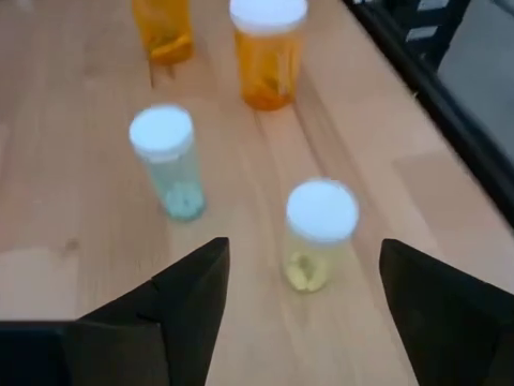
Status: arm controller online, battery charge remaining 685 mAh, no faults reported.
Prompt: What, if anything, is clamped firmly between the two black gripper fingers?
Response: Nothing is clamped between the gripper fingers.

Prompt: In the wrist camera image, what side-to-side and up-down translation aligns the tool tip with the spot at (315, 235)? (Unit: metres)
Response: 0.004 right / 0.001 up

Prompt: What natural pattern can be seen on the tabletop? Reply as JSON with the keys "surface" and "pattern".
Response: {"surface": "tabletop", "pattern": "wood grain"}

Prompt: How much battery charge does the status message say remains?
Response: The status message says 685 mAh of battery charge remains.

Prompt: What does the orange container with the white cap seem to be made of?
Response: It seems to be made of translucent plastic.

